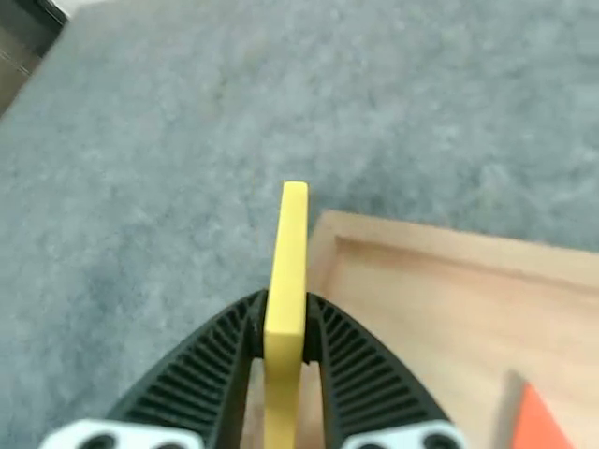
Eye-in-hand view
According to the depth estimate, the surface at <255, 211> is 0.198 metres from the camera.
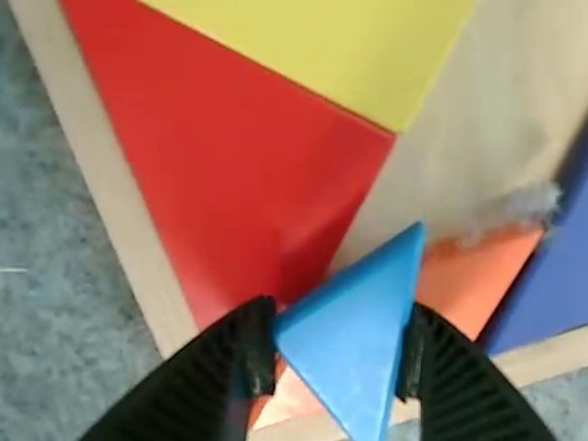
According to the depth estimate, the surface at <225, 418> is 0.093 metres from the camera.
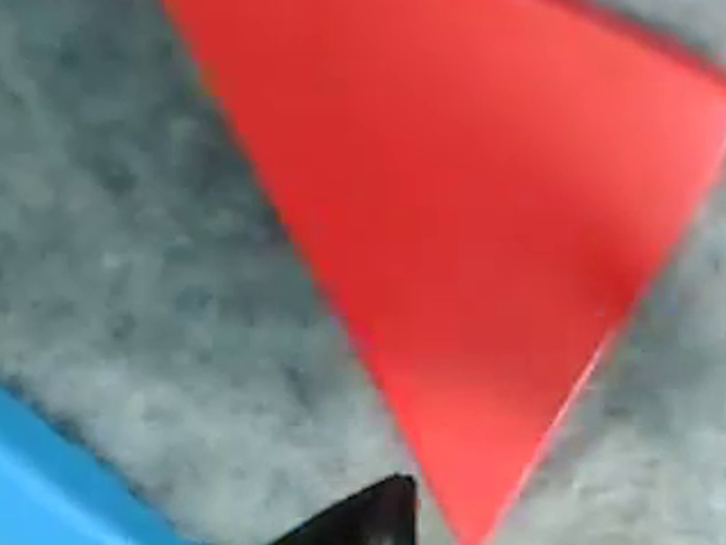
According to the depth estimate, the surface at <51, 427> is 0.133 metres from the camera.
